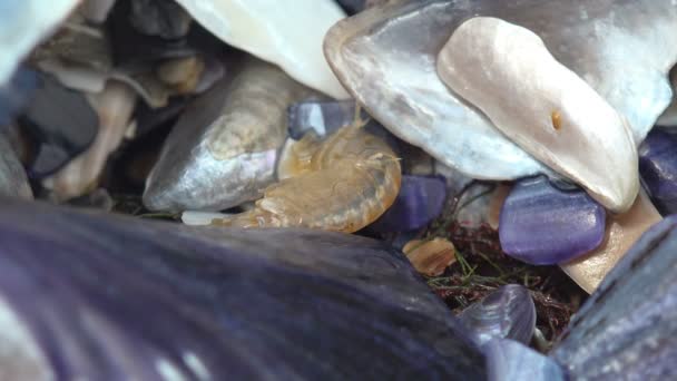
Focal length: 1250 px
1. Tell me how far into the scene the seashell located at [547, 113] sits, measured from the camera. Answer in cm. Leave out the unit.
8
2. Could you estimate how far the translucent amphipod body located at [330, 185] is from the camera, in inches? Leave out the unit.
3
